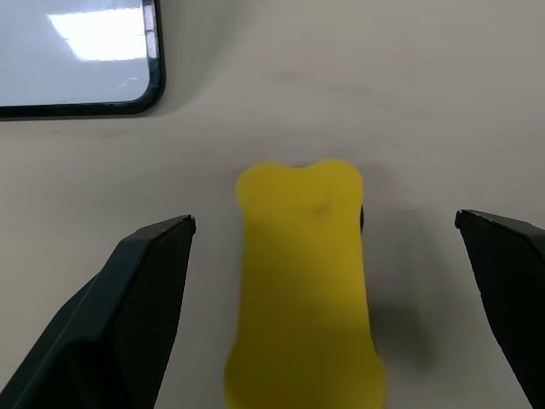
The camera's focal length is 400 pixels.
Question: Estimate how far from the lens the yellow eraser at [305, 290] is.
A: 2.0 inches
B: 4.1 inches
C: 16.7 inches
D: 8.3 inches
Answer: B: 4.1 inches

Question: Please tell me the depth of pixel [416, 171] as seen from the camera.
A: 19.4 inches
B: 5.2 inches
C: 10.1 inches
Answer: B: 5.2 inches

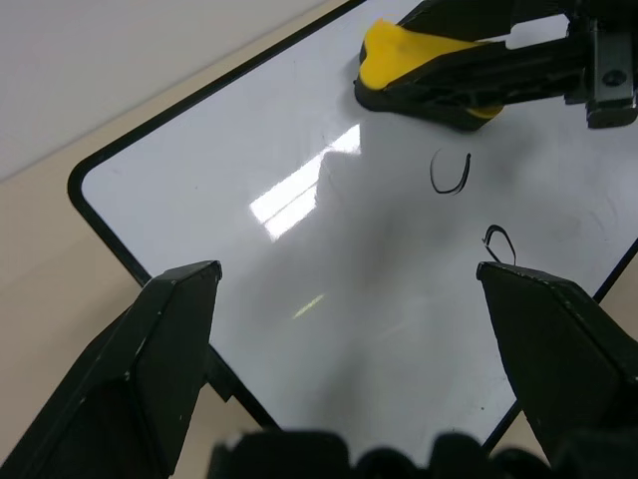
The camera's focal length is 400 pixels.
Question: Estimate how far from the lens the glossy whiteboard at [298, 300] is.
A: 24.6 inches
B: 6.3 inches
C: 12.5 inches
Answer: B: 6.3 inches

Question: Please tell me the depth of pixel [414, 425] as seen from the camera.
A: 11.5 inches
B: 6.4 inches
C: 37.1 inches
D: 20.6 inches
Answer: B: 6.4 inches

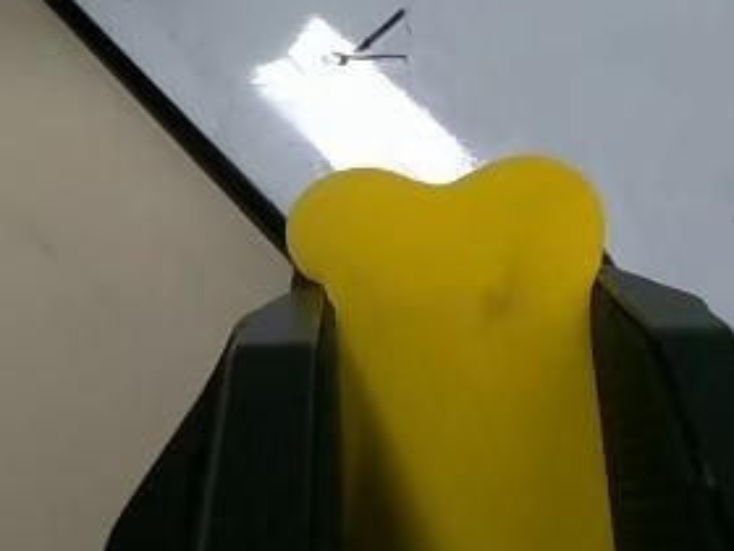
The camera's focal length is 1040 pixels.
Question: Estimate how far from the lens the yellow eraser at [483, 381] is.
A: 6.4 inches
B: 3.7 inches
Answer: B: 3.7 inches

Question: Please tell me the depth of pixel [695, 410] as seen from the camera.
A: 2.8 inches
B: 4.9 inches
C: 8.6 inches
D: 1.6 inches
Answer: A: 2.8 inches

